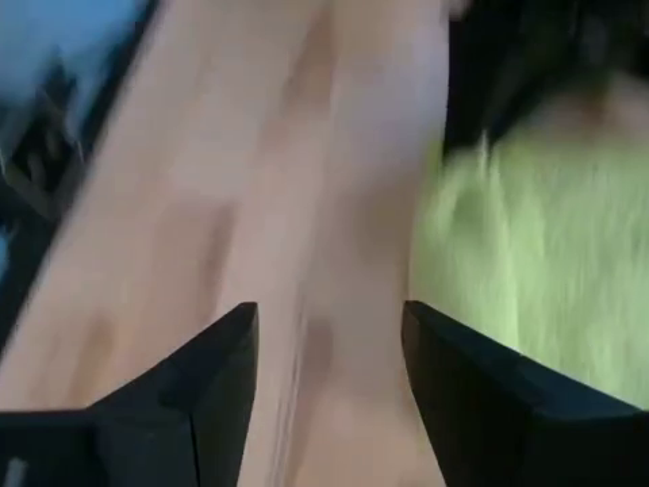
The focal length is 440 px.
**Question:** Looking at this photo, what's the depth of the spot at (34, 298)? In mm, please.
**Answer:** The depth of the spot at (34, 298) is 202 mm.

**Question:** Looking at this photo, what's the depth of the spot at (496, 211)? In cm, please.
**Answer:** The distance between the lens and the spot at (496, 211) is 22.1 cm.

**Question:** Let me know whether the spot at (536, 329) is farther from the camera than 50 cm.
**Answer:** No.

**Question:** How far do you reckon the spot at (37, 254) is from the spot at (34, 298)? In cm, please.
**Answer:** The estimated distance from the spot at (34, 298) to the spot at (37, 254) is 2.4 cm.

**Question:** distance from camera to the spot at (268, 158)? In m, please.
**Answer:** The z-distance from the camera to the spot at (268, 158) is 0.238 m.

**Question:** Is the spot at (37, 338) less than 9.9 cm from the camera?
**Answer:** No.

